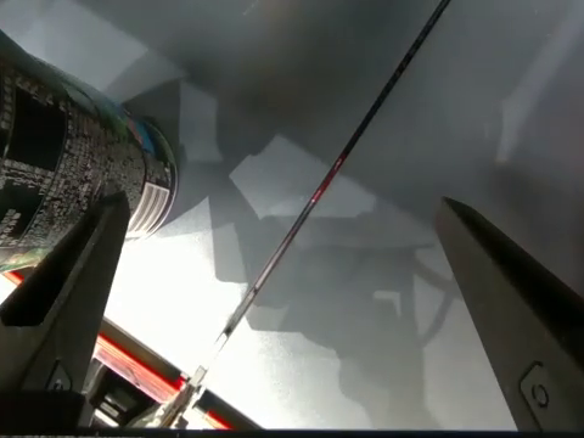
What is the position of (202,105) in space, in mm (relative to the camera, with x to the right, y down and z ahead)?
(-46, -59, 202)

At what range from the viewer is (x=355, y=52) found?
8.14 inches

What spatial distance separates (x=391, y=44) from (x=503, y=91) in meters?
0.06

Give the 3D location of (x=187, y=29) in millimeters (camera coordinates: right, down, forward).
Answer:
(-54, -99, 205)

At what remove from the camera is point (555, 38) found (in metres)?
0.21

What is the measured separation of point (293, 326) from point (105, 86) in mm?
156

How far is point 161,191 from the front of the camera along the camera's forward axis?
0.18m

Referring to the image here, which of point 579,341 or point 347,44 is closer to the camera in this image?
point 579,341

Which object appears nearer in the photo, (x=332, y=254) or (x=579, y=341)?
(x=579, y=341)

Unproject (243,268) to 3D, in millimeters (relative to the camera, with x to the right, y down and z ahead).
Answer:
(-24, 24, 197)

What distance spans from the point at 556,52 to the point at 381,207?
0.12 m

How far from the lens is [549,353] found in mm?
80

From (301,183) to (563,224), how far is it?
127mm

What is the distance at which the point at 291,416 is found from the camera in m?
0.19

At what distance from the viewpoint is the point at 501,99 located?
207mm

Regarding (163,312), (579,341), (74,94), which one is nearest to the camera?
(579,341)

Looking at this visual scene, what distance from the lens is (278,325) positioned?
0.640ft

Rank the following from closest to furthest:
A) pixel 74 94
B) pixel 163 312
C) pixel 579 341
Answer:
1. pixel 579 341
2. pixel 74 94
3. pixel 163 312

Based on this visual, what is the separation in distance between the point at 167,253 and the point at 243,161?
0.06m

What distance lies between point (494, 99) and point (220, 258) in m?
0.16

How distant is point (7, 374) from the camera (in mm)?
63

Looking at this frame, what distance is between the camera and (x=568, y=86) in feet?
0.68

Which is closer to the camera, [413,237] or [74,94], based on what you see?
[74,94]
